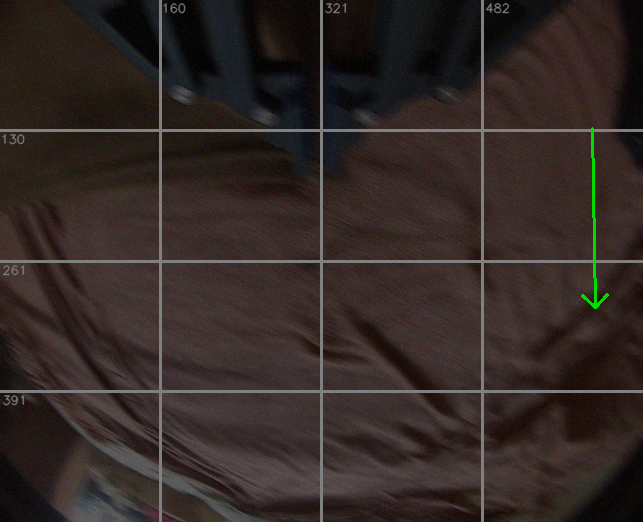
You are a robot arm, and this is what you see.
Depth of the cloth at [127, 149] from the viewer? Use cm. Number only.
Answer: 10.8
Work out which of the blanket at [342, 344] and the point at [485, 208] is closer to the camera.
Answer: point at [485, 208]
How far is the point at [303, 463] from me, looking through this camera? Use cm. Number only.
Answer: 25.4
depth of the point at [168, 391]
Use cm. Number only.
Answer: 21.9
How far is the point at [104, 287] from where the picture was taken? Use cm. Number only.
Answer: 16.5
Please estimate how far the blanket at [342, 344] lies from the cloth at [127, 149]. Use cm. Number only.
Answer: 17.6
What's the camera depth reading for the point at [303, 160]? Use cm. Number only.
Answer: 10.2
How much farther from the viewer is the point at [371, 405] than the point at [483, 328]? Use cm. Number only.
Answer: 4.4
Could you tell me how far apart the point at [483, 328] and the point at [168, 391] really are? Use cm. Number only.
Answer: 29.0
